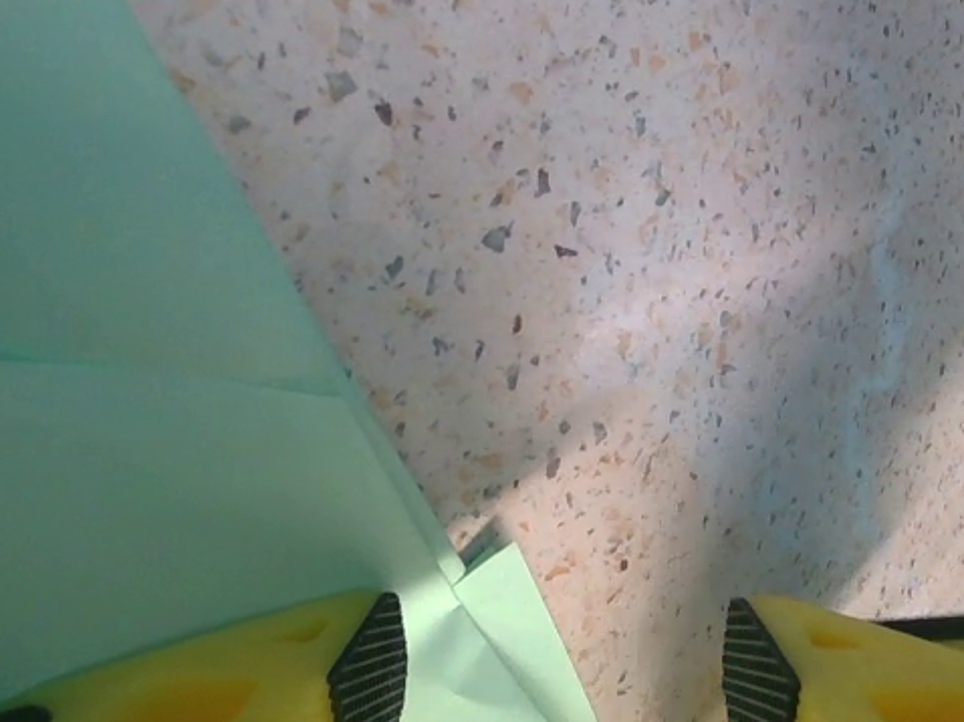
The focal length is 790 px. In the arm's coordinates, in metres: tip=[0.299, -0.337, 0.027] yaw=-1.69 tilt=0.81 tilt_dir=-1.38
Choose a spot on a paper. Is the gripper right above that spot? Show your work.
Paper: at (111, 464)
Spot straight below the gripper: (472, 575)
Gap right in the image ≈ -0.041 m
Gap up in the image ≈ 0.028 m
Image right, in the arm's axes = (cos(yaw), sin(yaw)) = (cos(-1.69), sin(-1.69)) = (-0.119, -0.993)
Image up, in the arm's axes = (-sin(yaw), cos(yaw)) = (0.993, -0.119)
Move = gap right · image right + gap up · image up = -0.041 · (-0.119, -0.993) + 0.028 · (0.993, -0.119) = (0.033, 0.037) m
Goal = tip + move = (0.299, -0.337) + (0.033, 0.037) = (0.332, -0.300) m
Length of the move = √(0.033² + 0.037²) = 0.050 m
Lined up (within 0.02 m)? 0.050 ≥ 0.02, so no
